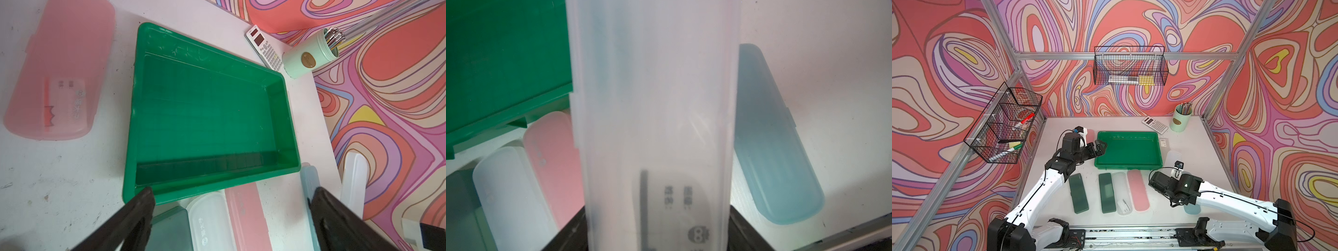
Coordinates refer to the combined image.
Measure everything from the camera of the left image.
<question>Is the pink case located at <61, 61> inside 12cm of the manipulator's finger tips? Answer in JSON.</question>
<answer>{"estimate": false}</answer>
